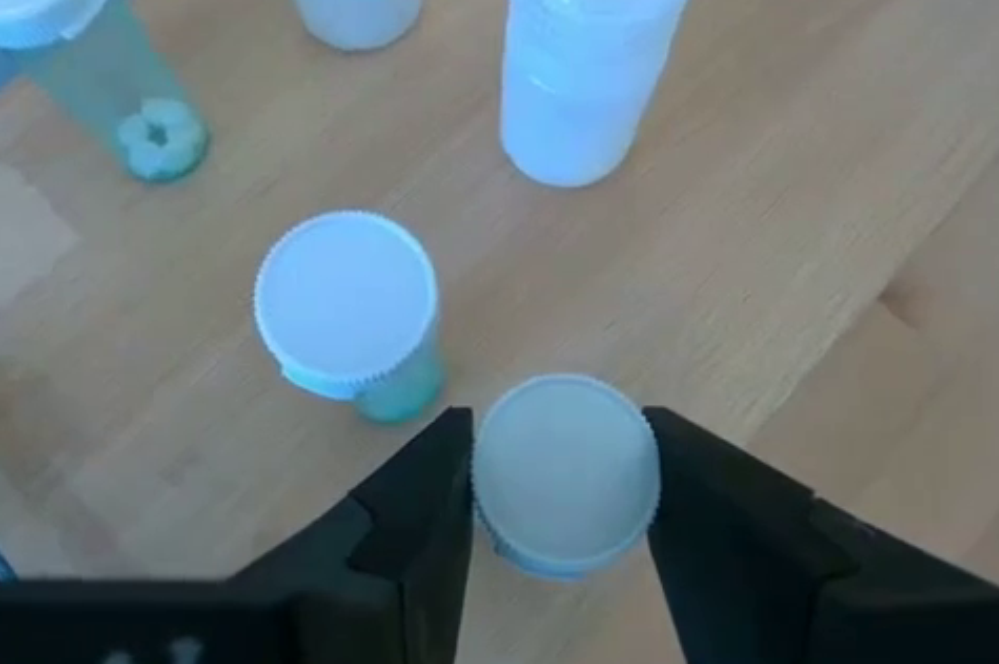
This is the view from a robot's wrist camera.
A gripper closing on the white cap near (566, 452) needs an opening of about 2.5 cm.
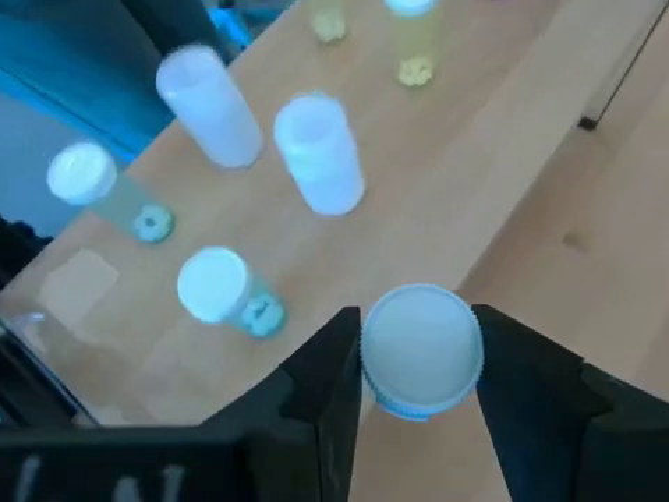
A gripper closing on the small white-capped medicine bottle near (315, 141) needs an opening of about 3.2 cm.
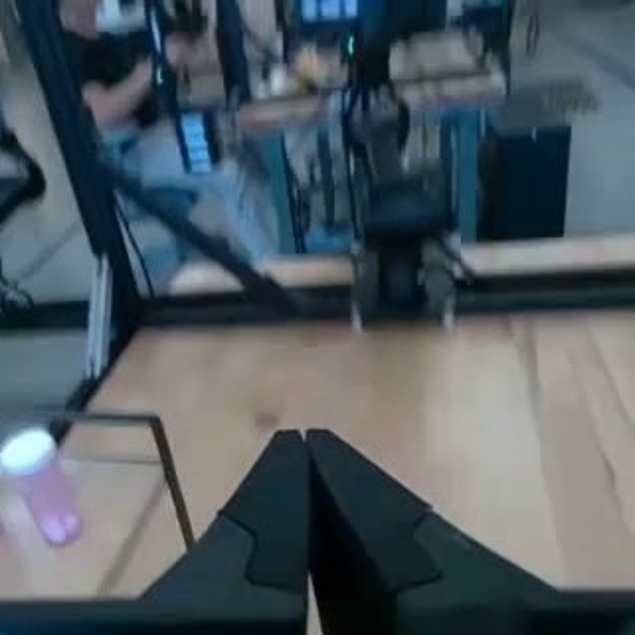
A gripper closing on the bottle near (28, 453) needs an opening of about 2.4 cm.
